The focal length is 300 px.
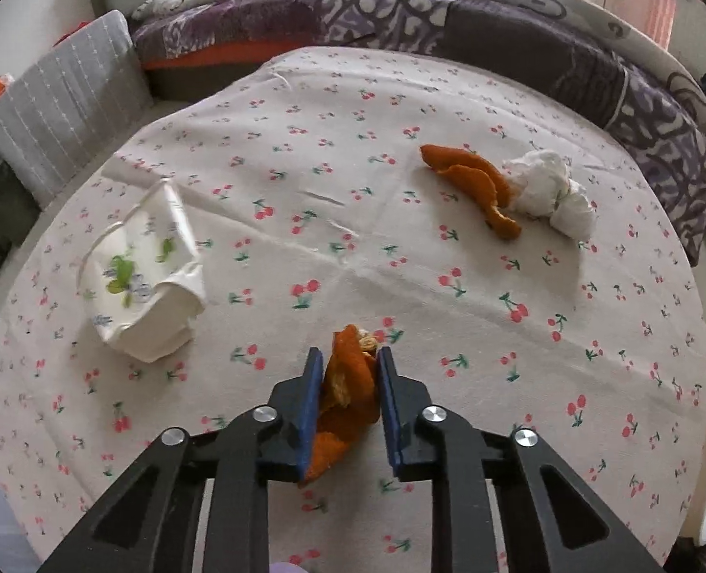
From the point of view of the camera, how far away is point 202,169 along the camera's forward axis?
0.198 meters

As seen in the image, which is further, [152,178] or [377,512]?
[152,178]

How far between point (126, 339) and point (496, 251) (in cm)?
19.7

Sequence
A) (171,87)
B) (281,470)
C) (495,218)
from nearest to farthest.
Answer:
(281,470) < (495,218) < (171,87)

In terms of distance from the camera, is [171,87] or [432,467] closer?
[432,467]

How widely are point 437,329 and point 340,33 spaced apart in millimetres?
524

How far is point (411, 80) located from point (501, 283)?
0.749ft

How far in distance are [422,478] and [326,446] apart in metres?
0.046

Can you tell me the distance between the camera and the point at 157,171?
0.202 metres

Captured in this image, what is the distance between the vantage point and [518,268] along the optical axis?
5.95 inches

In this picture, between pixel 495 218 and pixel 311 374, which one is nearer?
pixel 311 374

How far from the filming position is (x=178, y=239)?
0.430 ft

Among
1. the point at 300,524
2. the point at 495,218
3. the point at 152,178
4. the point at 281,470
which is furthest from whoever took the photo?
the point at 152,178

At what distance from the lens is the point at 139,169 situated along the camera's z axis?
0.207m

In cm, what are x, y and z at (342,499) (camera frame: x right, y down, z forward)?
(-0.4, 8.9, 10.3)

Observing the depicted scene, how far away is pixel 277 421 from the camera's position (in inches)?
2.94

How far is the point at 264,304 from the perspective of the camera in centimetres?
14.8

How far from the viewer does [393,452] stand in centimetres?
7.0

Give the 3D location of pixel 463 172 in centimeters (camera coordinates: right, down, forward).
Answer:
(6.7, -6.8, 16.5)

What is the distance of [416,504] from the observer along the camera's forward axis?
3.95 inches

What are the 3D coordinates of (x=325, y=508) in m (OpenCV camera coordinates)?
(-0.011, 0.093, 0.101)

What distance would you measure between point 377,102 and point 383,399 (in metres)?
0.238
